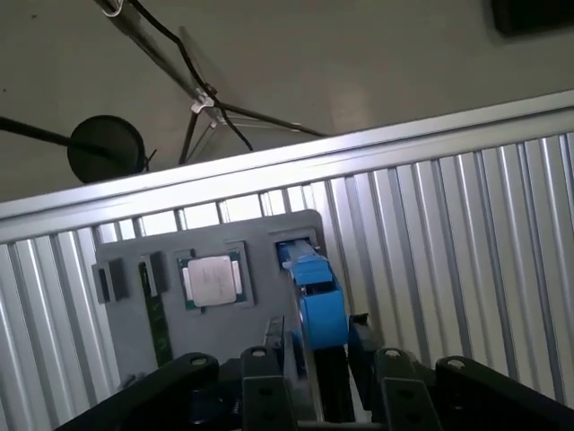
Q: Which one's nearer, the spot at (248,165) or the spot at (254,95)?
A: The spot at (248,165)
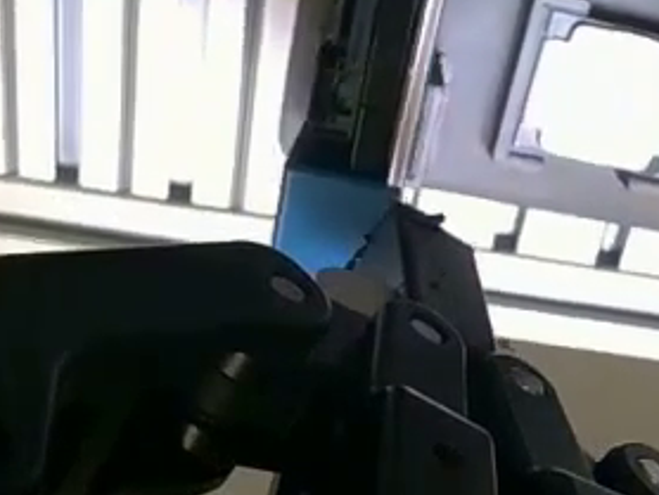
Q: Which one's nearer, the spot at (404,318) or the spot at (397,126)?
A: The spot at (404,318)
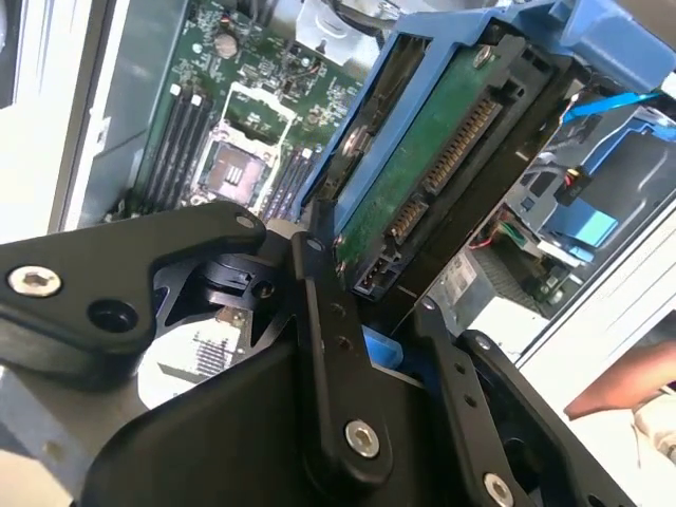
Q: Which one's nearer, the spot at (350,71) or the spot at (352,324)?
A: The spot at (352,324)
